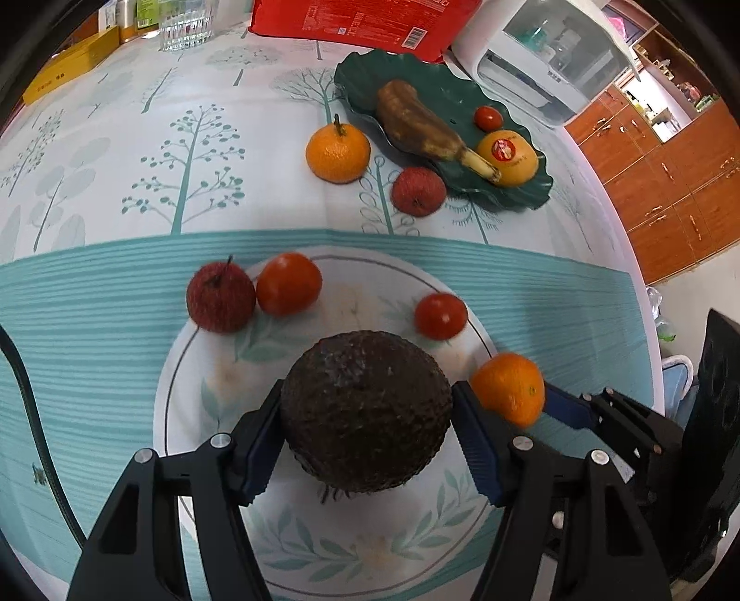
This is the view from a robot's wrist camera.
From the camera's point of view, does the tomato located at (x=289, y=285) need to move closer or farther to get to the green plate located at (x=453, y=96)?
[A] farther
[B] closer
[A]

Imagine someone sliding the green plate located at (x=453, y=96) over to the tomato located at (x=289, y=285). Right or left, in the image?
[A] right
[B] left
[B]

For the brown banana located at (x=410, y=124) to reach the green plate located at (x=453, y=96), which depth direction relative to the camera is needed: farther or closer?
[A] closer
[B] farther
[B]

